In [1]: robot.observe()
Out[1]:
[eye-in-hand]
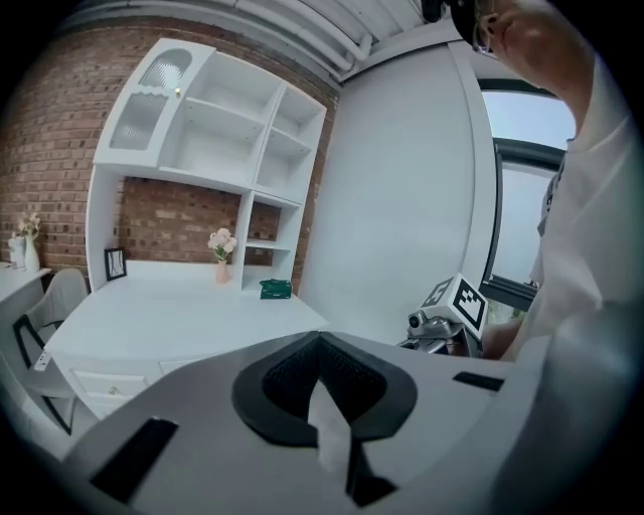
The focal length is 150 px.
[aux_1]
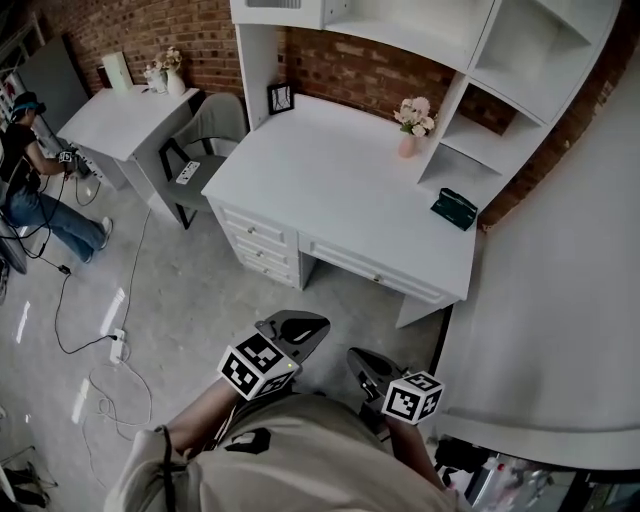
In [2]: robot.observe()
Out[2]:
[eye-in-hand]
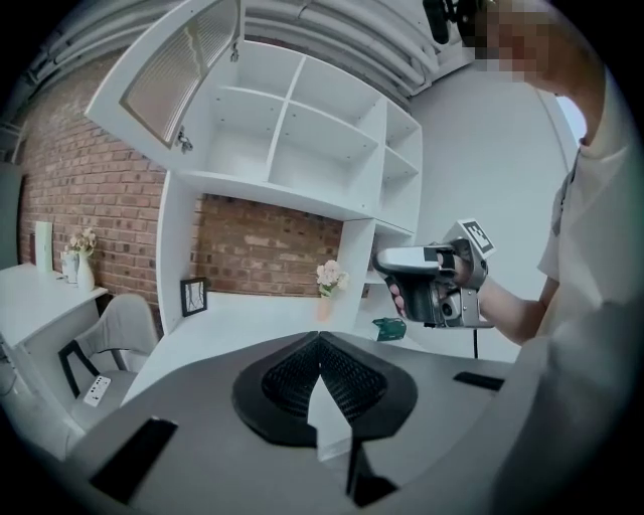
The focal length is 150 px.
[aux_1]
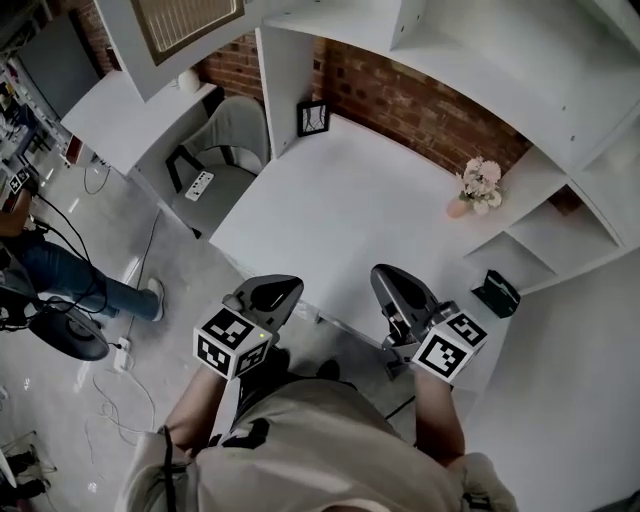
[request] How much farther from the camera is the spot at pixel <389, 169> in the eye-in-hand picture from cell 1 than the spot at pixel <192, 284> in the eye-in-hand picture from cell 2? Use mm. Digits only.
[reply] 274
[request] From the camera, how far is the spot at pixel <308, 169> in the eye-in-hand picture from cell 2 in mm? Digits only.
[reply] 668
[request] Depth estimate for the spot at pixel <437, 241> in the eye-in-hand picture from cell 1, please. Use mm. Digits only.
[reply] 609
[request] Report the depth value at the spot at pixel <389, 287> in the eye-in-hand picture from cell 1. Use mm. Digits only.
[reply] 774
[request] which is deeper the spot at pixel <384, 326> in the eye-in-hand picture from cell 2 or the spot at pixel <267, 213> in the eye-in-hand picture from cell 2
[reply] spot at pixel <267, 213> in the eye-in-hand picture from cell 2
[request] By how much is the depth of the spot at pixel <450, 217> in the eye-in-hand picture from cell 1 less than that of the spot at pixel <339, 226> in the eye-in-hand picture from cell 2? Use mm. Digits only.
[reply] 301
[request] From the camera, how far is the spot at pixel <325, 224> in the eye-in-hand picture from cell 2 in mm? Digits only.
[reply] 828
